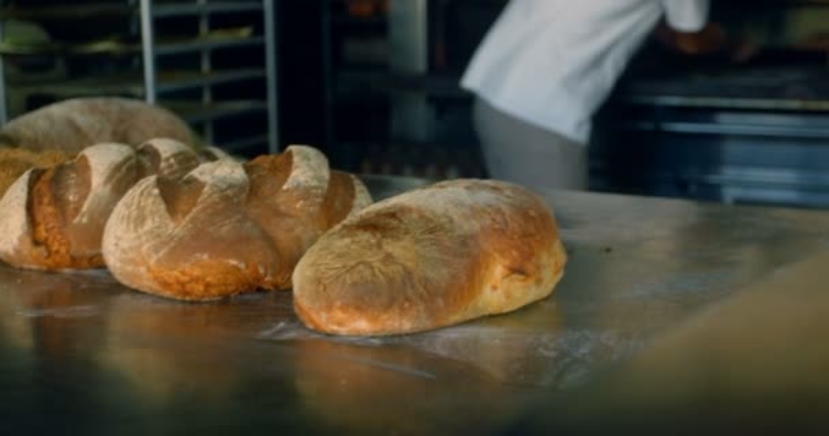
The crusty bread loaf at (430, 259) sits 182 cm from the camera.
In this image, the depth of pixel (75, 127) is roughly 239 cm.
In this image, the depth of pixel (203, 323) is roughly 185 cm.
